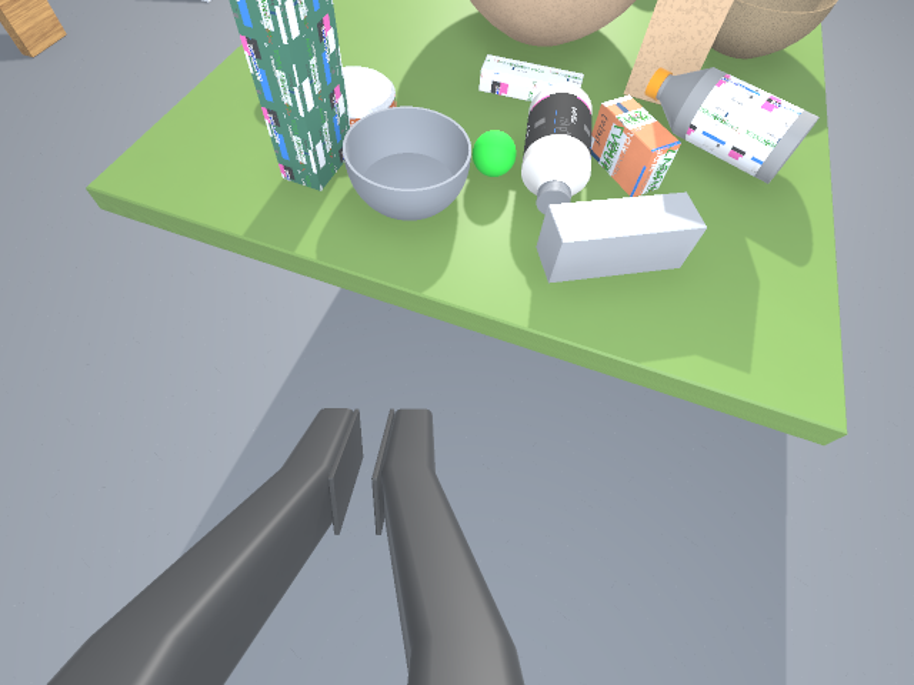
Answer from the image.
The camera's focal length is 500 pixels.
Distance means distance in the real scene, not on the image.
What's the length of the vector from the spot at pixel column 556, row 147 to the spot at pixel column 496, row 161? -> roughly 2.4 in
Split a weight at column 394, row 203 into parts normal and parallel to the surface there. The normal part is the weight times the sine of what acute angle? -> roughly 7 degrees
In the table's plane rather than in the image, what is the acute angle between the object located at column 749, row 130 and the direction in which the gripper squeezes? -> roughly 41 degrees
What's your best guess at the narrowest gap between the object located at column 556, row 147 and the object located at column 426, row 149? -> roughly 1.9 in
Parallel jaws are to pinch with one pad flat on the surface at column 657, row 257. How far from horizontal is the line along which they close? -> roughly 0 degrees
